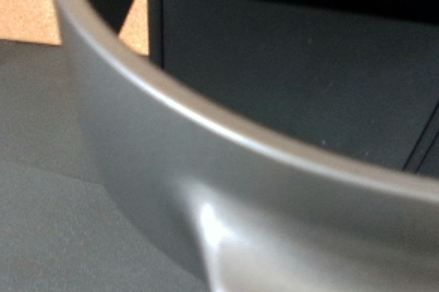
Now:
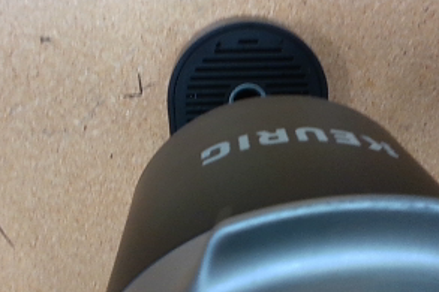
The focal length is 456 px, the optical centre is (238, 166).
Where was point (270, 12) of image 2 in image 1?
out of view
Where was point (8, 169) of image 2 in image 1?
out of view
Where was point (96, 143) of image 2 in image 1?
out of view
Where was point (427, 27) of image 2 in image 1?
out of view
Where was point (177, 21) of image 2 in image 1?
out of view
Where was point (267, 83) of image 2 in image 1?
out of view
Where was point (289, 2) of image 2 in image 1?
out of view
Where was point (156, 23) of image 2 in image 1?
out of view
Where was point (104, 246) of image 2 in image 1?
out of view
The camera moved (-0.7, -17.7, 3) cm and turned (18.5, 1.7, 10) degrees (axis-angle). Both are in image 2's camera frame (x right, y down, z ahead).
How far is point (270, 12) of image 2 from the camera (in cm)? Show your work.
Same point in image 1: out of view, so can't triangulate
Estimated depth ≈ 33.9 cm
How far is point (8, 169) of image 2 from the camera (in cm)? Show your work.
Same point in image 1: out of view, so can't triangulate
Estimated depth ≈ 38.3 cm
